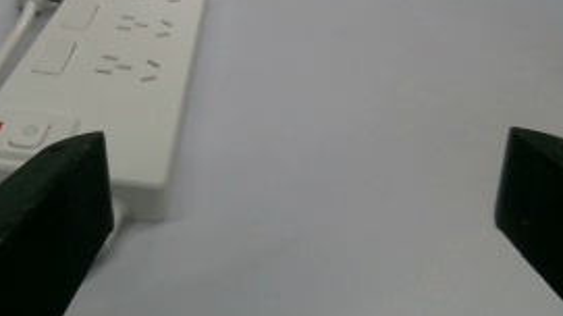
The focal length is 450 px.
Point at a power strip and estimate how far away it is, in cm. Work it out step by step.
Pixel: (100, 77)
Edges: (14, 71), (185, 105)
Size in the image = √((185 - 14)² + (105 - 71)²) = 174 px
Actual size ≈ 8.6 cm
Distance from the camera = focal length × actual size / size in the image = 450 × 8.6 / 174 = 22.2 cm
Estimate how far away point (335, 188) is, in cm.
23.7
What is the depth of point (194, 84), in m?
0.280
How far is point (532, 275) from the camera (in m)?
0.215
